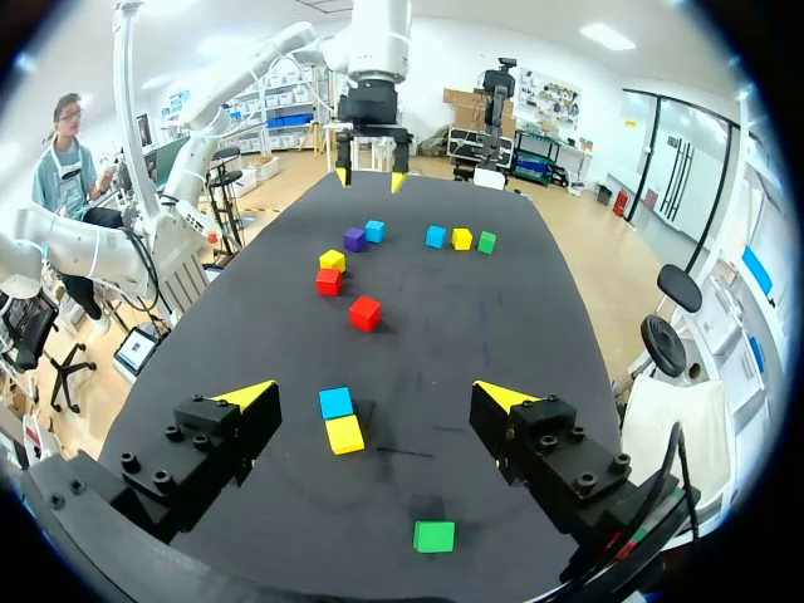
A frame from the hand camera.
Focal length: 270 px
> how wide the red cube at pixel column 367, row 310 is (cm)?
roughly 4.1 cm
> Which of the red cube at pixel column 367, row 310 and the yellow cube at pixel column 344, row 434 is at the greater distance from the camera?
the red cube
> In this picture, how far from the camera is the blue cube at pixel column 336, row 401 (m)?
roughly 0.244 m
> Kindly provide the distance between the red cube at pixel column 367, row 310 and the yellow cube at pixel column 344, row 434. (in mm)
roughly 159 mm
